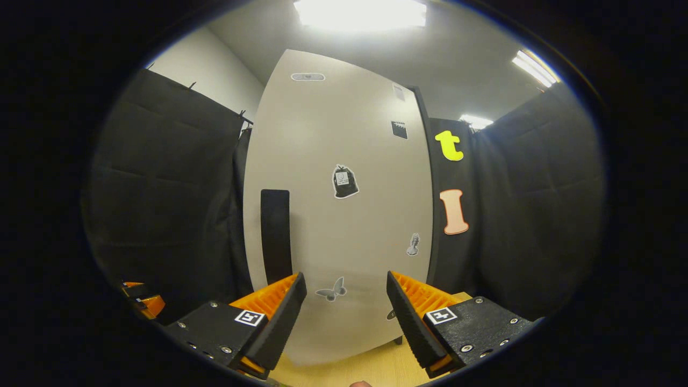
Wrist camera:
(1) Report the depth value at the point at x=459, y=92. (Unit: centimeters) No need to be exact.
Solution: 152 centimeters
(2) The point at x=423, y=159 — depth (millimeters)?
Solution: 320 millimeters
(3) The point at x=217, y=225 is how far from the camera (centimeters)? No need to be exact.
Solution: 74 centimeters
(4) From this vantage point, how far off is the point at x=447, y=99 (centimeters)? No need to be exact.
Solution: 172 centimeters
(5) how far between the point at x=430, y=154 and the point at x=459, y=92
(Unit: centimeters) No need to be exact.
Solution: 236 centimeters
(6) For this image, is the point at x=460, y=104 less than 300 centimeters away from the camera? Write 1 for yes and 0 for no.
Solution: 1
